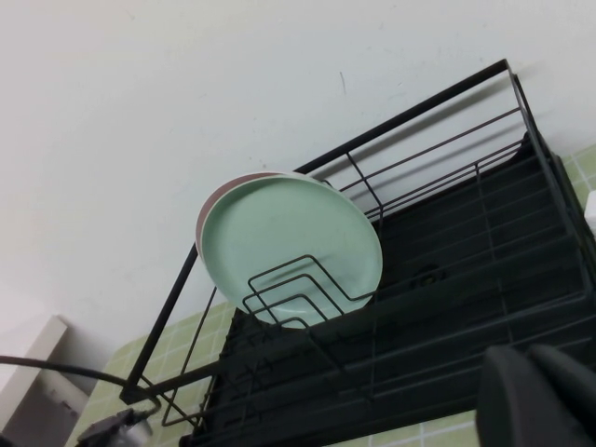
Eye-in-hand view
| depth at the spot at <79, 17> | 652 millimetres |
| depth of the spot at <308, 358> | 591 millimetres |
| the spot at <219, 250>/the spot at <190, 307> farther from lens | the spot at <190, 307> |
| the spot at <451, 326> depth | 508 millimetres |
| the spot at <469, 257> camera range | 557 millimetres |
